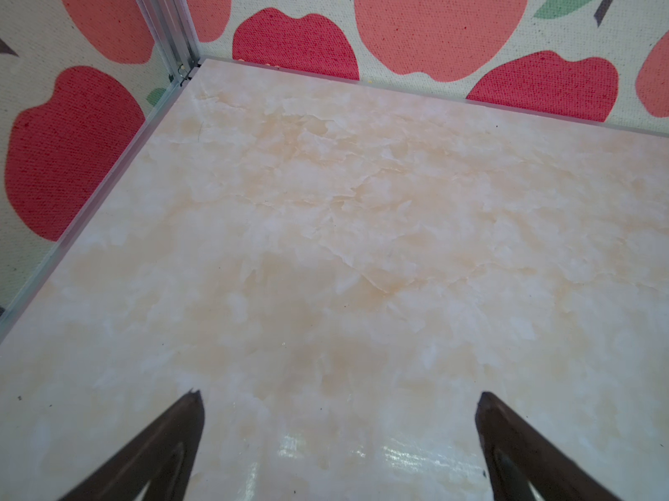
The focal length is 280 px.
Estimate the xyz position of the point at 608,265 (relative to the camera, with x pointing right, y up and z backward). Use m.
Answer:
(0.250, -0.012, -0.252)

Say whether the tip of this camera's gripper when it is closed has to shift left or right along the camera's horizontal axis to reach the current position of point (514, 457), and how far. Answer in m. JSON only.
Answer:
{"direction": "right", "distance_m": 0.048}

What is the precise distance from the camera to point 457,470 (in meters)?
0.18

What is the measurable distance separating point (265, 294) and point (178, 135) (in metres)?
0.20

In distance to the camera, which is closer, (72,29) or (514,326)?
(514,326)

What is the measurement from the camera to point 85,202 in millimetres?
319

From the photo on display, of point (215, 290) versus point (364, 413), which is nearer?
point (364, 413)

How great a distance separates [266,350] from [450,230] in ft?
0.62

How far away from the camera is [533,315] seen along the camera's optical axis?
0.23 metres

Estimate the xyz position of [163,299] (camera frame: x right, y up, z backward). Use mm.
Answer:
(-136, -36, -225)

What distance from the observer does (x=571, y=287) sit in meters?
0.24

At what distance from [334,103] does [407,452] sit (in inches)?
13.25

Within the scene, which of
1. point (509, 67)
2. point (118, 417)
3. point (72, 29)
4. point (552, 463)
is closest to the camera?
point (552, 463)

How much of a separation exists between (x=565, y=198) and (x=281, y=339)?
0.31 metres

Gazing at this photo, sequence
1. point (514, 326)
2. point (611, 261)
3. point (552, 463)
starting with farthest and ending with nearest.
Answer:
point (611, 261) → point (514, 326) → point (552, 463)

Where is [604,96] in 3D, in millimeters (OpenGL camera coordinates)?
(346, 185, -351)

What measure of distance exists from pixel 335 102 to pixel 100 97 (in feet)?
0.87

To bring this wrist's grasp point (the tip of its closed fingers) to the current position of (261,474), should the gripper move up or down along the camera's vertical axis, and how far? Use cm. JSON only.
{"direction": "down", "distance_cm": 8.1}

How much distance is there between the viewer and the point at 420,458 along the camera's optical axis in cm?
18.3

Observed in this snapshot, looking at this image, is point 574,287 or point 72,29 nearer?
point 574,287

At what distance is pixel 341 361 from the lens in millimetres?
209

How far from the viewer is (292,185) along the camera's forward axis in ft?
0.93

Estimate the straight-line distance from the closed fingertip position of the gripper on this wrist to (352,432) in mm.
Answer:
114

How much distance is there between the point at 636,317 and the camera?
22.9 cm

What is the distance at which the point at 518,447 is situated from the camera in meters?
0.07

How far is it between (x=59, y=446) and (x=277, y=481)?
13.9 cm

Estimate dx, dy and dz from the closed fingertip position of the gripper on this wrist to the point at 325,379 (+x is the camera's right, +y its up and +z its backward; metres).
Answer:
(-0.007, -0.037, -0.108)
